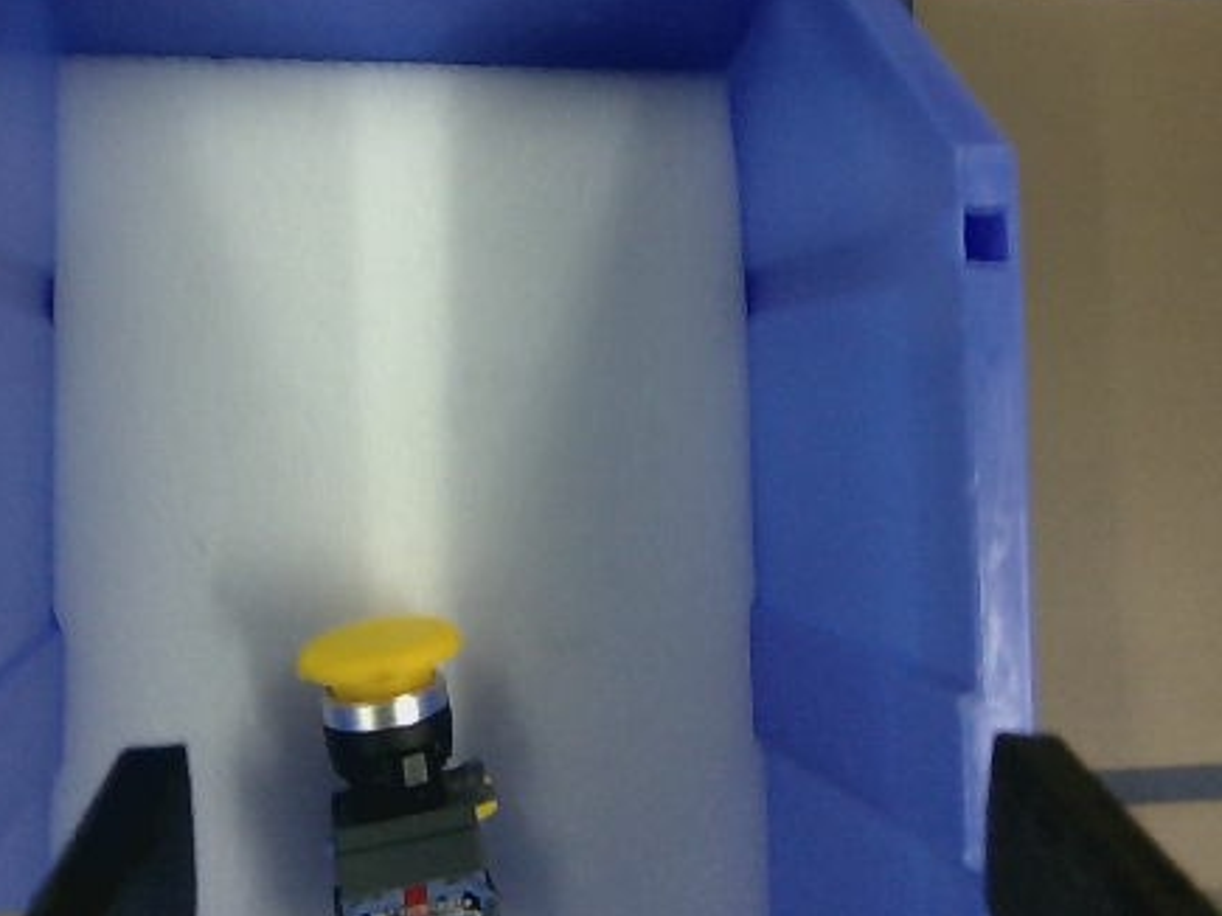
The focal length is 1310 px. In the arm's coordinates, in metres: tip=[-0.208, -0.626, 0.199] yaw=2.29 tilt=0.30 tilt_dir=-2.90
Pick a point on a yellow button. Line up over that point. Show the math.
Yellow button: at (372, 661)
Going straight down, the gripper lands at: (458, 651)
Offset right in the image ≈ -0.020 m
Offset up in the image ≈ -0.001 m
Image right, in the arm's axes = (cos(yaw), sin(yaw)) = (cos(2.29), sin(2.29)) = (-0.659, 0.752)
Image up, in the arm's axes = (-sin(yaw), cos(yaw)) = (-0.752, -0.659)
Move = offset right · image right + offset up · image up = -0.020 · (-0.659, 0.752) + (-0.001) · (-0.752, -0.659) = (0.014, -0.014) m
Target = tip + move = (-0.208, -0.626) + (0.014, -0.014) = (-0.194, -0.640) m
Distance to move = √(0.014² + (-0.014)²) = 0.01980 m
Lined up already (within 0.02 m)? 0.01980 < 0.02, so yes
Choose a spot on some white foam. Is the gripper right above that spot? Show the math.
White foam: at (403, 324)
Going straight down, the gripper lands at: (458, 651)
Offset right in the image ≈ -0.010 m
Offset up in the image ≈ 0.077 m
Image right, in the arm's axes = (cos(yaw), sin(yaw)) = (cos(2.29), sin(2.29)) = (-0.659, 0.752)
Image up, in the arm's axes = (-sin(yaw), cos(yaw)) = (-0.752, -0.659)
Move = offset right · image right + offset up · image up = -0.010 · (-0.659, 0.752) + 0.077 · (-0.752, -0.659) = (-0.051, -0.058) m
Target = tip + move = (-0.208, -0.626) + (-0.051, -0.058) = (-0.259, -0.684) m
Distance to move = √((-0.051)² + (-0.058)²) = 0.077 m
Lined up (within 0.02 m)? 0.077 ≥ 0.02, so no
